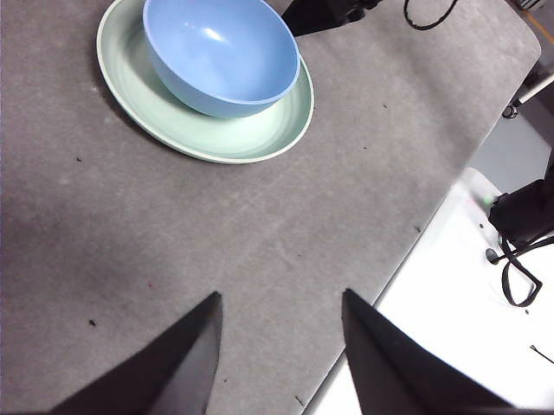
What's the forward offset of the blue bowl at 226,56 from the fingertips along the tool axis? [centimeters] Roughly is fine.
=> 32 cm.
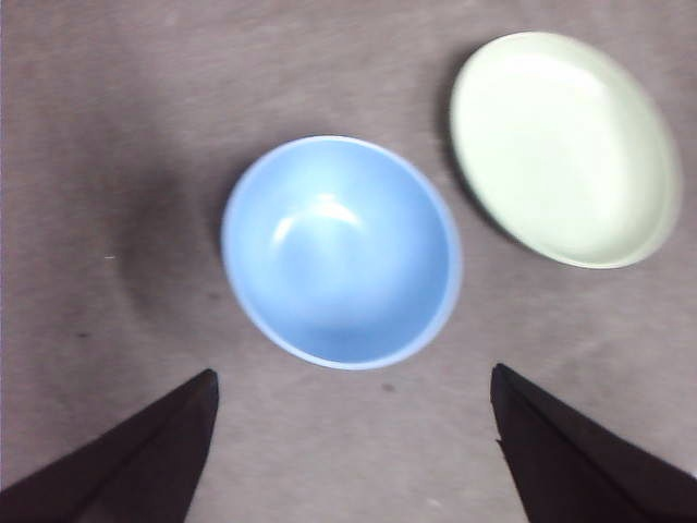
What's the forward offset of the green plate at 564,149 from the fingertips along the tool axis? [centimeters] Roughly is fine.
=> 31 cm.
